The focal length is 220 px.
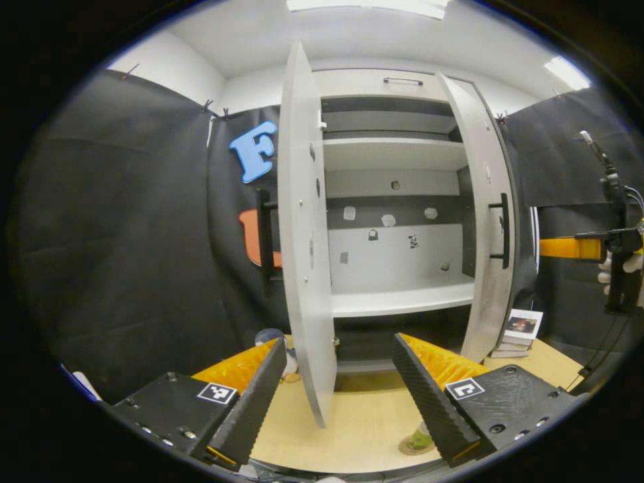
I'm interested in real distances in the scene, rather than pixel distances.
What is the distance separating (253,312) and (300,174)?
964mm

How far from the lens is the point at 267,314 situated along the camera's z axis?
0.996 meters

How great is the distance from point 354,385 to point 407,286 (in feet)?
1.292

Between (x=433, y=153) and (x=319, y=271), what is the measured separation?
0.475m

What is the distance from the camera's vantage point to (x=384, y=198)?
2.223ft

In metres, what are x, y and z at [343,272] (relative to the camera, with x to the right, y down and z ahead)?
(0.071, 0.120, 0.716)

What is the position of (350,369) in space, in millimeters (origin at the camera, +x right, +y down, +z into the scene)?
(66, 372, 456)

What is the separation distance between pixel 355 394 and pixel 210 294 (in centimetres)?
78.0

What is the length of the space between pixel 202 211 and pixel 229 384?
0.974 metres

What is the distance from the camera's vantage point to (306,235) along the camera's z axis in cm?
25.5

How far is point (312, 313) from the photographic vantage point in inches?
10.02

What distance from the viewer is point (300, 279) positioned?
0.217 metres

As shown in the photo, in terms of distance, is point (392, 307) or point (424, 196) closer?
point (392, 307)

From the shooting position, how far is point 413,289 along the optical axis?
572 mm

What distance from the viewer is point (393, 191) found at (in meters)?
0.673

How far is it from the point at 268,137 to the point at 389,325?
1.075 metres

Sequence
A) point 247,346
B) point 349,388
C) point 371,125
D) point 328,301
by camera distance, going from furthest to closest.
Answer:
point 247,346 → point 371,125 → point 349,388 → point 328,301

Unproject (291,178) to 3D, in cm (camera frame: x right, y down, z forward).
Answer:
(-3.1, -7.0, 20.2)

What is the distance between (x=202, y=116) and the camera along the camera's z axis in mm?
779

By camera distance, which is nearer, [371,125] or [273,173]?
[371,125]

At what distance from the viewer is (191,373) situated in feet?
2.179

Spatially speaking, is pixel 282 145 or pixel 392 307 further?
pixel 392 307

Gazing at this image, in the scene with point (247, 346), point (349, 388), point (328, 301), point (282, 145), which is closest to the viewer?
point (282, 145)
